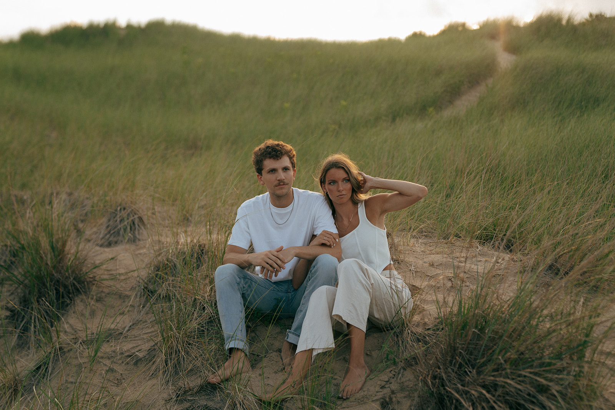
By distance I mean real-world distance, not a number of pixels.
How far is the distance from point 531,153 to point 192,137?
21.7 ft

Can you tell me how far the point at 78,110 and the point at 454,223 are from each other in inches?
391

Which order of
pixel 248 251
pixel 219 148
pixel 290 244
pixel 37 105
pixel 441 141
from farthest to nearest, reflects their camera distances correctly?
pixel 37 105
pixel 219 148
pixel 441 141
pixel 248 251
pixel 290 244

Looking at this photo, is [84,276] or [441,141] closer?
[84,276]

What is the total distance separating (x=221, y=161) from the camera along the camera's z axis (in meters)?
6.15

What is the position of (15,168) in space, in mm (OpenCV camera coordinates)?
(-5275, -659, 6691)

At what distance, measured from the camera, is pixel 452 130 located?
6199 mm

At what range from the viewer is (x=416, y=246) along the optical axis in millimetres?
3758

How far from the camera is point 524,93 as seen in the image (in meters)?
6.75

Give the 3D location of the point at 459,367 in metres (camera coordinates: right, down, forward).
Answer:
(0.85, 0.90, 2.06)

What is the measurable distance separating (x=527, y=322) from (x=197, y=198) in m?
4.05

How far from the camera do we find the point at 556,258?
2.92m

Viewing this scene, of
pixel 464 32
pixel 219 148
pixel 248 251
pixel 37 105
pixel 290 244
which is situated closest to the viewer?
pixel 290 244

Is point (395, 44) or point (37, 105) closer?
point (37, 105)

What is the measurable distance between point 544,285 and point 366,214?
1.27 meters

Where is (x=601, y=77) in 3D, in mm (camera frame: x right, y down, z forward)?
(4746, -2061, 5988)

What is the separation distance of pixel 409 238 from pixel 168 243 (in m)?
2.60

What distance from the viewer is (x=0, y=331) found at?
3.91 m

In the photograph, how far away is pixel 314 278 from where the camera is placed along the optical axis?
2.64 meters

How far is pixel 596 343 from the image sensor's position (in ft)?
5.94

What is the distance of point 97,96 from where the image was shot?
10.8m

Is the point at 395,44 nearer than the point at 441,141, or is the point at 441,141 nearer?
the point at 441,141

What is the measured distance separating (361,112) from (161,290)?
19.8 feet
